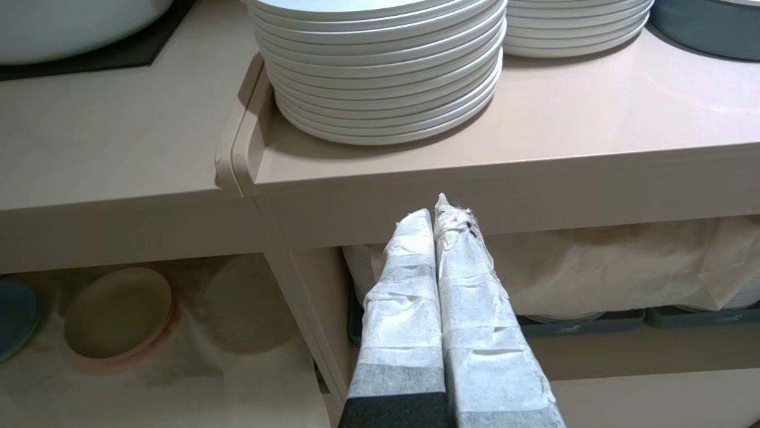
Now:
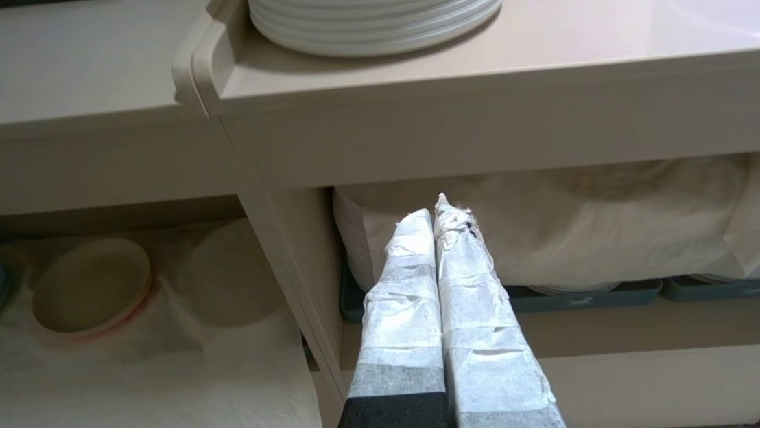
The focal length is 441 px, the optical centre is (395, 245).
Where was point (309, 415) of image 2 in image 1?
out of view
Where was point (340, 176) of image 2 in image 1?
[354, 240]
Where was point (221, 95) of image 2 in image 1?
[255, 181]
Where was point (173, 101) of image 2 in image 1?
[214, 186]
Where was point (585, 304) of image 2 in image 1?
[574, 331]
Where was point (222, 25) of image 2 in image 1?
[254, 117]
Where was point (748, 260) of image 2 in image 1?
[721, 295]
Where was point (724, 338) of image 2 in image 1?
[702, 363]
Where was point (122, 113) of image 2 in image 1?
[171, 195]
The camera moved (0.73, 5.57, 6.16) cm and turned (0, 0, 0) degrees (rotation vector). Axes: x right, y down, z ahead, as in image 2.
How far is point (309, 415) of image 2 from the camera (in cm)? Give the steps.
Match in image 1: out of view, so can't triangulate
Estimated depth ~ 71.2 cm
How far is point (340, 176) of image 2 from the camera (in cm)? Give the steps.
Match in image 1: (354, 240)
Lens distortion: small
Without the rotation = (354, 240) rotated by (0, 0, 0) degrees = (354, 240)
Disparity in y = 240 - 176 = 64 px
Pixels from centre = 240 - 245 = -5 px
Depth = (focal length * move down - pixels from centre * move ahead) / disparity = (441 * 5.57 - (-5) * 6.16) / 64 = (2456.37 - (-30.8)) / 64 = 2487.17 / 64 = 38.9 cm
